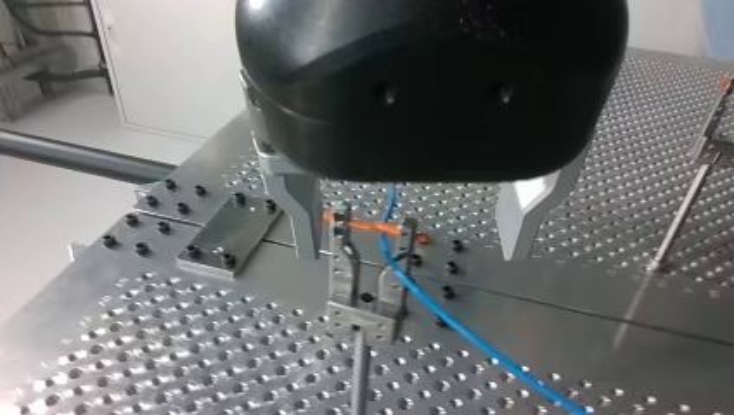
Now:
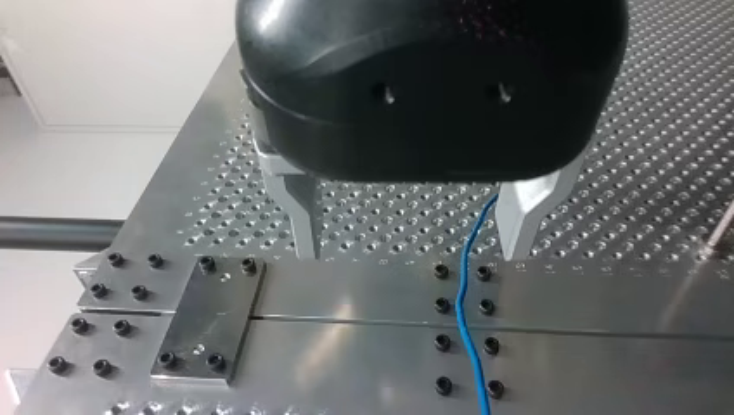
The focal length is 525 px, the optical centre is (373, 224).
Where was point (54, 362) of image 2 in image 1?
[107, 237]
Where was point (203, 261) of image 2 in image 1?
[236, 195]
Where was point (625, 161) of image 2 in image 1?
[604, 192]
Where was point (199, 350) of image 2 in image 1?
[218, 250]
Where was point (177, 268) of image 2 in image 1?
[215, 198]
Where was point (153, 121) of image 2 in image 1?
hidden
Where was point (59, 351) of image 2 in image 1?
[112, 232]
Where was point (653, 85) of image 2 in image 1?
[649, 144]
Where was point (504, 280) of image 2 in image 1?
[472, 254]
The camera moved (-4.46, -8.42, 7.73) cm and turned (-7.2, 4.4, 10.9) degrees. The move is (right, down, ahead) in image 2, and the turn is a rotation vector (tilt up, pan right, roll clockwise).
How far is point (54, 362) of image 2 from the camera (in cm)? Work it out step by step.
In image 1: (107, 237)
Lens distortion: small
Corrected for the turn = (107, 237) rotated by (7.2, -4.4, -10.9) degrees = (56, 227)
Parallax in y = 227 - 362 = -135 px
Pixels from centre = 227 - 224 = 3 px
Depth = (focal length * move down - pixels from centre * move ahead) / parallax = (525 * (-8.42) - 3 * 7.73) / (-135) = (-4420.5 - 23.19) / (-135) = -4443.69 / (-135) = 32.9 cm
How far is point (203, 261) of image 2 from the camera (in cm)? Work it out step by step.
In image 1: (236, 195)
Lens distortion: small
Corrected for the turn = (236, 195) rotated by (7.2, -4.4, -10.9) degrees = (181, 158)
Parallax in y = 158 - 261 = -103 px
Pixels from centre = 158 - 224 = -66 px
Depth = (focal length * move down - pixels from centre * move ahead) / parallax = (525 * (-8.42) - (-66) * 7.73) / (-103) = (-4420.5 - (-510.18)) / (-103) = -3910.32 / (-103) = 38.0 cm
